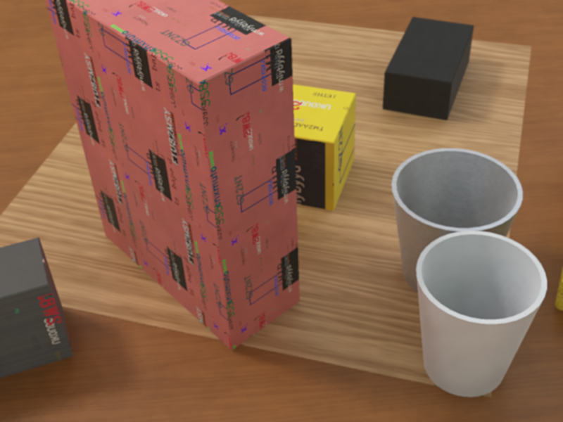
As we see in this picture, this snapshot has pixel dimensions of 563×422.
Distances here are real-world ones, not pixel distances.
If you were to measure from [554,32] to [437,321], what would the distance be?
48.8cm

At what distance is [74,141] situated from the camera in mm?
711

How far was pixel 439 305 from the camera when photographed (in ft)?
1.451

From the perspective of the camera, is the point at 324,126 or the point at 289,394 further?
the point at 324,126

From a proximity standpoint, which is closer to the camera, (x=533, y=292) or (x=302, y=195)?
(x=533, y=292)

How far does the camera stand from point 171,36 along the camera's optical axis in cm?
42.4

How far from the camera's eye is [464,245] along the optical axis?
489 millimetres

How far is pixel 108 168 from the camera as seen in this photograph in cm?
54.1

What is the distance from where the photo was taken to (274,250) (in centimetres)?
50.6

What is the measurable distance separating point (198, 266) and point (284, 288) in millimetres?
67

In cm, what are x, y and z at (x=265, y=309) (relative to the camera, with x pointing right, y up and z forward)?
(-1.1, -6.6, 53.2)

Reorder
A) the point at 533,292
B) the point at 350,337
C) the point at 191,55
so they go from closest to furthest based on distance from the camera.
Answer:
1. the point at 191,55
2. the point at 533,292
3. the point at 350,337

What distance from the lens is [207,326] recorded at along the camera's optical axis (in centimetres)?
54.1

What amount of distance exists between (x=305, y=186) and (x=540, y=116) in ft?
0.799

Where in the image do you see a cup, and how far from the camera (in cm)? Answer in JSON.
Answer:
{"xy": [450, 200], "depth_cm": 57.2}

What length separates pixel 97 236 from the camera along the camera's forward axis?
0.617 m

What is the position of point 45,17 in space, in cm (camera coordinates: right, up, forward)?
(-26.5, 21.7, 88.8)

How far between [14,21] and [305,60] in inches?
13.29
